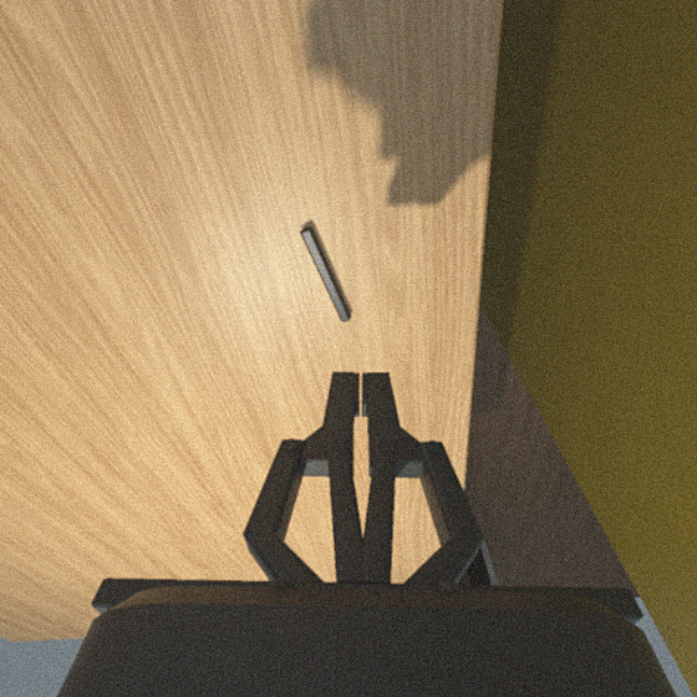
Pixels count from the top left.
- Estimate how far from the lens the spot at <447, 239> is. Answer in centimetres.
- approximately 20.5 cm
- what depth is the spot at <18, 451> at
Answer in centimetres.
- approximately 32.2 cm
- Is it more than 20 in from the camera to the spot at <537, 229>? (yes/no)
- yes
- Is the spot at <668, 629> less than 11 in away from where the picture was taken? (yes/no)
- no
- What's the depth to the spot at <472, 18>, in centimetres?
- approximately 14.8 cm
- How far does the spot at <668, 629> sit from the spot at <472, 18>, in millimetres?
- approximately 798 mm
